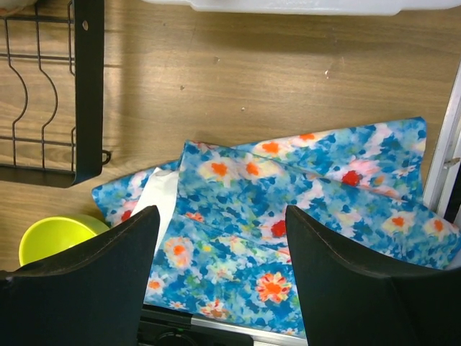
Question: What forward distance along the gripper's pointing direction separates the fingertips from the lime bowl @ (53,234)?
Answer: Approx. 8.2 cm

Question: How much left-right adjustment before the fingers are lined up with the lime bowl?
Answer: Left: 20.7 cm

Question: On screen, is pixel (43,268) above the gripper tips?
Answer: No

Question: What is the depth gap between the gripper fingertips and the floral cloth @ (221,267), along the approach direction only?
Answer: Approx. 5.1 cm

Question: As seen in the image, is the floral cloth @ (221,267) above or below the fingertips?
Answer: Below

